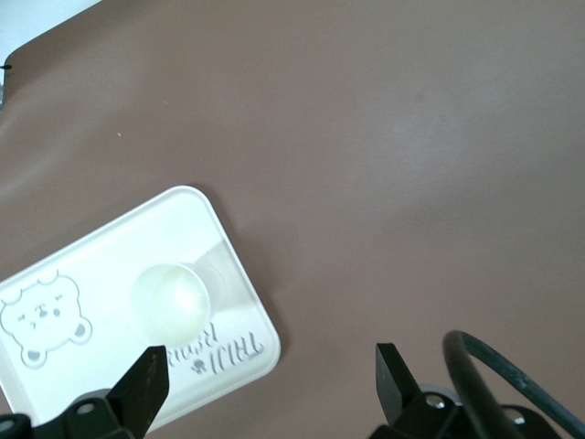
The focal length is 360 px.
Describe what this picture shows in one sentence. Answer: A robot gripper with black fingers is over a plain brownish surface, where a white tray with a bear drawing holds a pale, round cup-like item.
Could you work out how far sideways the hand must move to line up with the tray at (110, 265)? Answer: 0.193 m left
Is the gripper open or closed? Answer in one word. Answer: Open
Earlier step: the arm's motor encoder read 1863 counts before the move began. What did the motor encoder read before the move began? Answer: 1863 counts
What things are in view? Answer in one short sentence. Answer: There is a white tray, a pale round cup-like item, a black gripper, a black cable and a brownish surface.
